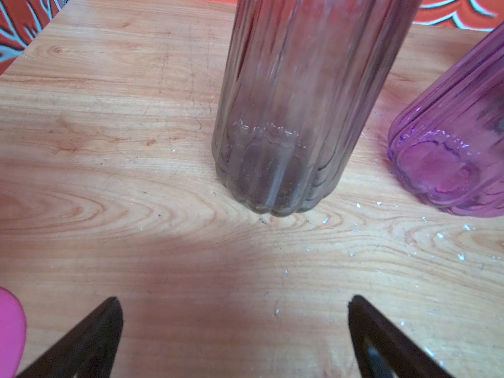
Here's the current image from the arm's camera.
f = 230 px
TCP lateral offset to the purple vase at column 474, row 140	163 millimetres to the right
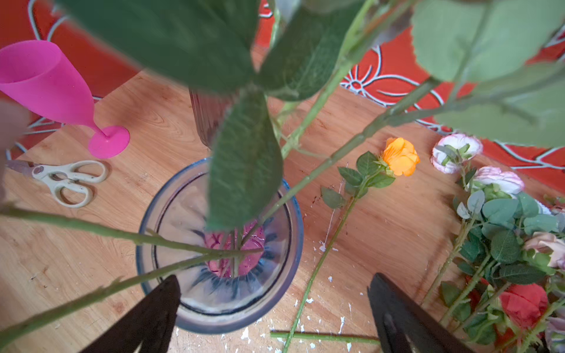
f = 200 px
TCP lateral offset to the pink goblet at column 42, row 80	291 millimetres to the left
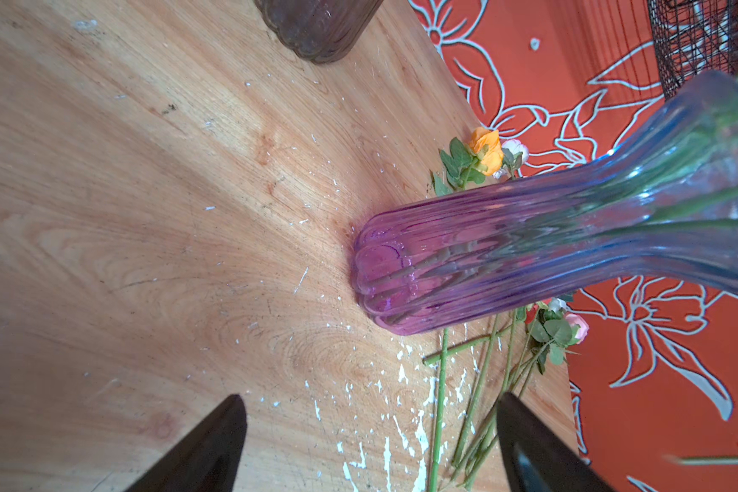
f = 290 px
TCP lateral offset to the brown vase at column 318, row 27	39 millimetres to the left
